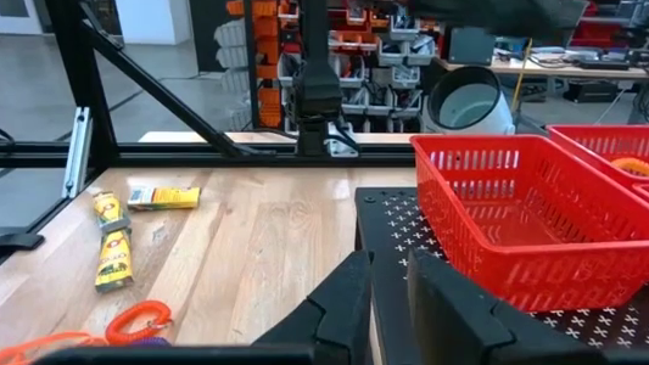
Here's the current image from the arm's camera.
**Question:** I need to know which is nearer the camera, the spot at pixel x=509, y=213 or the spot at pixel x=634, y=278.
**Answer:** the spot at pixel x=634, y=278

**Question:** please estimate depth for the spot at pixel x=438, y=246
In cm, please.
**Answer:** 27.2 centimeters

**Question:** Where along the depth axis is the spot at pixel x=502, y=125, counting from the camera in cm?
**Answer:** 56.1 centimeters

